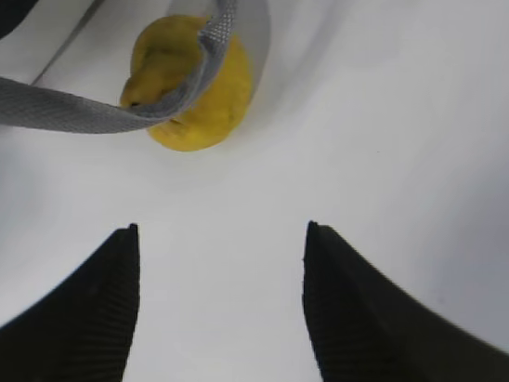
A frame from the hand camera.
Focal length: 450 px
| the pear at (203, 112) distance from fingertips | 12.9 cm |
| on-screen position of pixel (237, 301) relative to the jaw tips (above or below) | below |
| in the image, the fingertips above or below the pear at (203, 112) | below |
